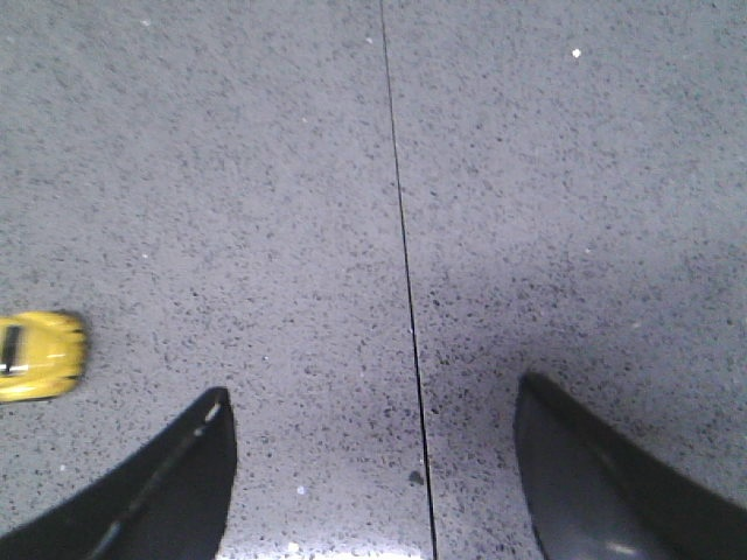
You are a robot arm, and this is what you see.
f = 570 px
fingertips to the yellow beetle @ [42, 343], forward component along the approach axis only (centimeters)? 16.6
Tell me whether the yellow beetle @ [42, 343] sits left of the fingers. Yes.
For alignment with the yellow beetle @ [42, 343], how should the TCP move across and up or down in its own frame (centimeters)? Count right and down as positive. [-17.2, 7.0]
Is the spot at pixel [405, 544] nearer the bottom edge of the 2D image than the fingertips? Yes.
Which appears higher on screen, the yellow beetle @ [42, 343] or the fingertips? The yellow beetle @ [42, 343].
